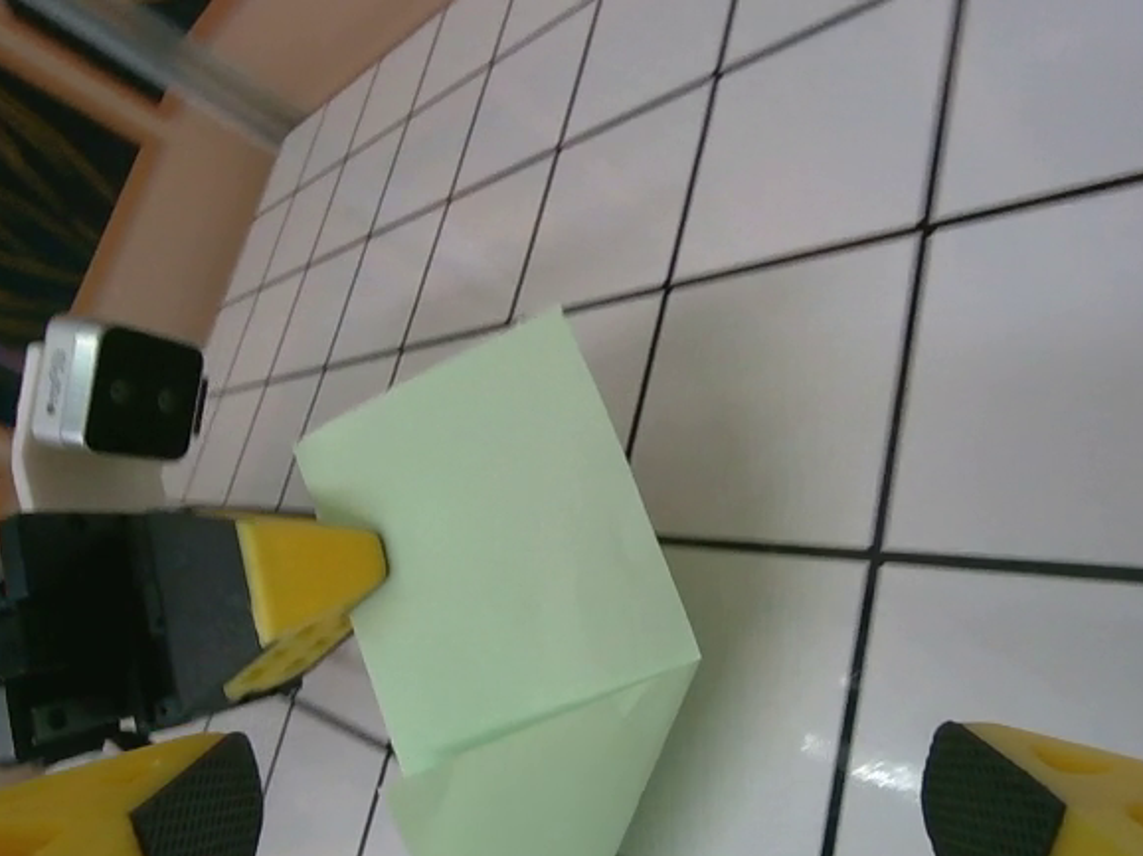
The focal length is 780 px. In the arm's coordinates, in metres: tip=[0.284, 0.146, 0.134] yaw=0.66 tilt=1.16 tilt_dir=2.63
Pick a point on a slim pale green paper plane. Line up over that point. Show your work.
Slim pale green paper plane: pixel (528, 647)
Spot straight below the gripper: (971, 845)
Error right in the image ≈ -0.082 m
Error up in the image ≈ 0.051 m
Image right, in the arm's axes = (cos(yaw), sin(yaw)) = (cos(0.66), sin(0.66)) = (0.790, 0.613)
Image up, in the arm's axes = (-sin(yaw), cos(yaw)) = (-0.613, 0.790)
Move = error right × image right + error up × image up = -0.082 × (0.790, 0.613) + 0.051 × (-0.613, 0.790) = (-0.096, -0.010) m
Goal = tip + move = (0.284, 0.146) + (-0.096, -0.010) = (0.188, 0.136) m
Distance to move = √((-0.096)² + (-0.010)²) = 0.097 m
Lined up already (within 0.02 m)? 0.097 ≥ 0.02, so no
